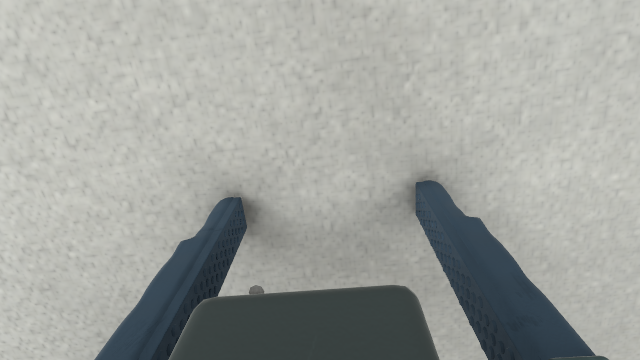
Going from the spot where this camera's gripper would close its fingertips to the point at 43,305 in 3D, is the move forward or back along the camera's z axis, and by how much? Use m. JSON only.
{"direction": "forward", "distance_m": 0.029}

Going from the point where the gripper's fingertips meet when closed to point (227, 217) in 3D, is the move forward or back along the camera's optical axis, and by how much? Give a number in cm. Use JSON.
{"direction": "back", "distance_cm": 2.1}

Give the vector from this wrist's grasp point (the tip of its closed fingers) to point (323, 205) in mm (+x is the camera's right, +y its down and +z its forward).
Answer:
(-2, 0, 2)

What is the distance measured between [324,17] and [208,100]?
59 millimetres

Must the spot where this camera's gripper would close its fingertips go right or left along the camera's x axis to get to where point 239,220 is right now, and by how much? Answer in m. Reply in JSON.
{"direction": "left", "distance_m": 0.040}

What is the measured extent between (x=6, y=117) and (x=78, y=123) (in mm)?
32

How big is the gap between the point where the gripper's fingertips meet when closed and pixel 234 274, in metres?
0.064

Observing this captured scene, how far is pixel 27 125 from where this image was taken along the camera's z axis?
158 millimetres

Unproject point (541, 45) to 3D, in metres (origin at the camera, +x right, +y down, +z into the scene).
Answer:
(0.088, -0.054, 0.142)

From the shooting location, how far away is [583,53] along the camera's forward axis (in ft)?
0.467

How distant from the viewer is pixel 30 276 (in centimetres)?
19.0

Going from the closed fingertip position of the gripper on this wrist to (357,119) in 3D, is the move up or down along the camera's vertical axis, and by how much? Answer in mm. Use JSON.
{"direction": "up", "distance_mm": 38}

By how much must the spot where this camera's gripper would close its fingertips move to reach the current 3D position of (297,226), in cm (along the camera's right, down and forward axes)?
(-1.5, 1.1, 0.7)

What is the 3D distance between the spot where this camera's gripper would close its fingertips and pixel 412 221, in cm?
4.2

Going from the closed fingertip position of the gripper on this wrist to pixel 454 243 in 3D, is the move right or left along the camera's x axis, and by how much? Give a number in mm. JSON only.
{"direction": "right", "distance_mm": 39}

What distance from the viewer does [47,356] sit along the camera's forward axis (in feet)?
0.695

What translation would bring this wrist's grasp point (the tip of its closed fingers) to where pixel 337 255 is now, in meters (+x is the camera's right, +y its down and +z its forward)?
(0.005, 0.026, 0.013)

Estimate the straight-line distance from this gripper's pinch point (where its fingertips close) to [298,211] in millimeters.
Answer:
15

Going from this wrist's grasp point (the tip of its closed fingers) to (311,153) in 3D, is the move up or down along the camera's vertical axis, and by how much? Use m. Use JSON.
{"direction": "up", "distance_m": 0.024}
